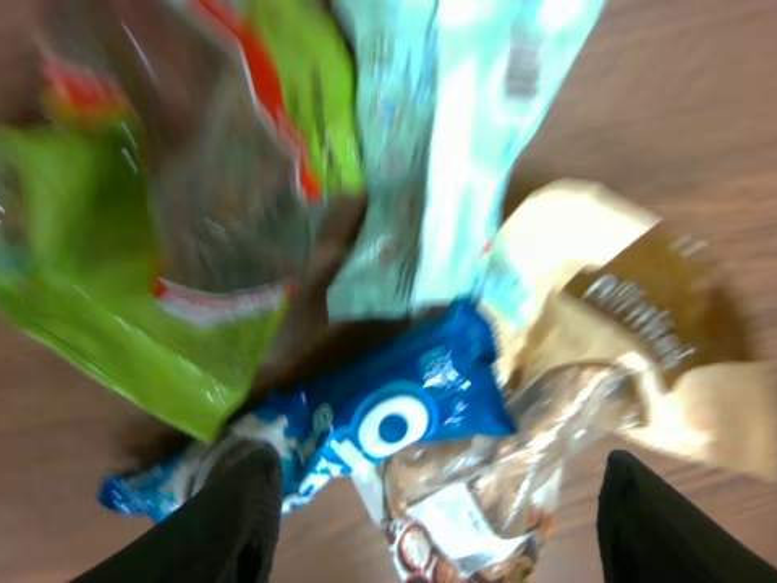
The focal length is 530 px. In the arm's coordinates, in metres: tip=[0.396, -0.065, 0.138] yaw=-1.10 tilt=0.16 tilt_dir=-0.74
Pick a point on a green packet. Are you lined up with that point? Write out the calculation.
Green packet: pixel (31, 191)
Where the gripper would land: (386, 266)
Error right in the picture ≈ -0.113 m
Error up in the picture ≈ 0.032 m
Picture right, in the arm's axes = (cos(yaw), sin(yaw)) = (cos(-1.10), sin(-1.10)) = (0.454, -0.891)
Picture up, in the arm's axes = (-sin(yaw), cos(yaw)) = (0.891, 0.454)
Move = error right × picture right + error up × picture up = -0.113 × (0.454, -0.891) + 0.032 × (0.891, 0.454) = (-0.023, 0.115) m
Target = tip + move = (0.396, -0.065) + (-0.023, 0.115) = (0.373, 0.050) m
Length of the move = √((-0.023)² + 0.115²) = 0.117 m
Lined up (within 0.02 m)? 0.117 ≥ 0.02, so no
